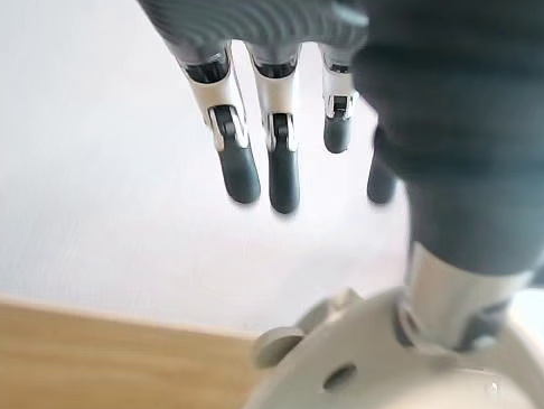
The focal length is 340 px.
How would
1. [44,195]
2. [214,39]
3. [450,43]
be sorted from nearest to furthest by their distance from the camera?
[450,43], [214,39], [44,195]

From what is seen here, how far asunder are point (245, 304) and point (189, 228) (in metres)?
0.046

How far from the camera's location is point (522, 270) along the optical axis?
2.23 inches

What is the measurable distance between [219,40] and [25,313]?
0.362 ft

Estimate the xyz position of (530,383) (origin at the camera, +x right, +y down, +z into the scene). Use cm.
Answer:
(5.6, 3.9, 6.8)

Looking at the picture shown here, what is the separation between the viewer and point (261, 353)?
0.339ft

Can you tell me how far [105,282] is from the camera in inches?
5.59

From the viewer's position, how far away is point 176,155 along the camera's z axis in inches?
6.55

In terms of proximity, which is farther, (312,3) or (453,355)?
(453,355)

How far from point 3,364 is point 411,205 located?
0.419ft

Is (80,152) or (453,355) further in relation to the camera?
(80,152)

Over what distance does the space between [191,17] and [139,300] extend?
116mm

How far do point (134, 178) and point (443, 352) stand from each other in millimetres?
134

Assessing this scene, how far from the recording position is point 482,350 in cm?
7.5

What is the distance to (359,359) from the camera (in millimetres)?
87

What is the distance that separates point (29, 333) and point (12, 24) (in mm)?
122

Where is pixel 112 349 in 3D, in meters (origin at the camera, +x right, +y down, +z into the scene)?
(-0.056, 0.052, 0.127)

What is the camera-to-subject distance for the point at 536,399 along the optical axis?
6.7 centimetres

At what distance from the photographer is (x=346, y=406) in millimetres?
91

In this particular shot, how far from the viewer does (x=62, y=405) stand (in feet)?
0.368

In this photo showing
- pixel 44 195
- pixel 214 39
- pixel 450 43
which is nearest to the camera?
pixel 450 43

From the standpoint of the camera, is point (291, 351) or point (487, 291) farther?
point (291, 351)

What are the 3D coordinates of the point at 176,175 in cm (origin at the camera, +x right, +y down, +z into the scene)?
(-4.4, -1.4, 16.5)
